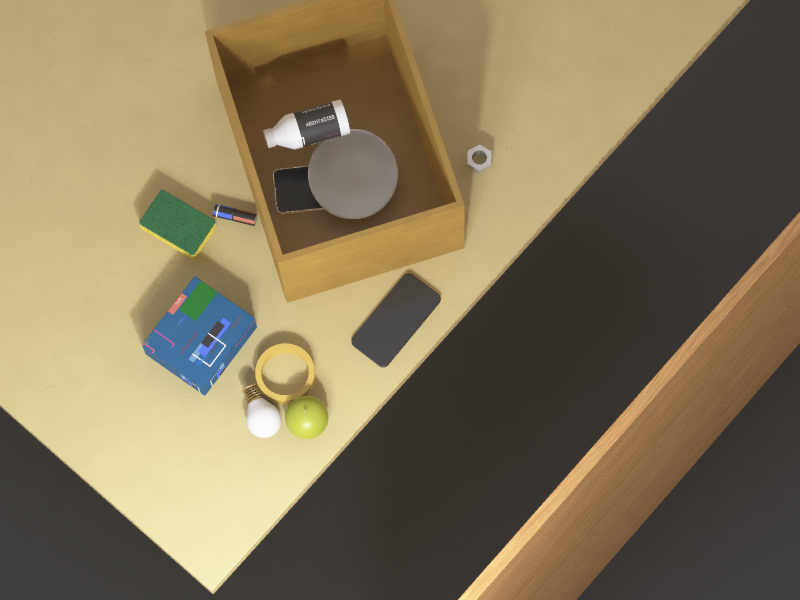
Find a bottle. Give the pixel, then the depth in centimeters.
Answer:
[309,126], 443.7 centimeters

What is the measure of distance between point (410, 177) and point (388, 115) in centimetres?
11.3

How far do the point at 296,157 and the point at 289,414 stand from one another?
1.465 feet

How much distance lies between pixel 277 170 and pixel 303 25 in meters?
0.245

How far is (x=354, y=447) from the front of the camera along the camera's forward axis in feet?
17.672

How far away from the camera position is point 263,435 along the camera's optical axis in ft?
14.419

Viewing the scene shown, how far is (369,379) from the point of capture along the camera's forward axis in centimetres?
445.3

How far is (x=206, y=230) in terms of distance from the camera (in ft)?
14.752

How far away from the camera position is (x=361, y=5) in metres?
4.462

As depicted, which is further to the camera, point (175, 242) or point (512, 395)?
point (512, 395)

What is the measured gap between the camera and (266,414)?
4385mm

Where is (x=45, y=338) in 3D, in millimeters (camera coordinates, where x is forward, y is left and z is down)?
(4484, 569, 62)

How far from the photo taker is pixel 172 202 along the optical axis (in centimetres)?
451.1

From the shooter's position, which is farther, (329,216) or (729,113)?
(729,113)

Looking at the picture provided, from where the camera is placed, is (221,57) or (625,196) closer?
(221,57)

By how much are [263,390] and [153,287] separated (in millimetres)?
256

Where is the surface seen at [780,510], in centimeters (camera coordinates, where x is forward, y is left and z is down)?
(533.3, -72.6, 40.2)

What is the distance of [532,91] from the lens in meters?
4.584
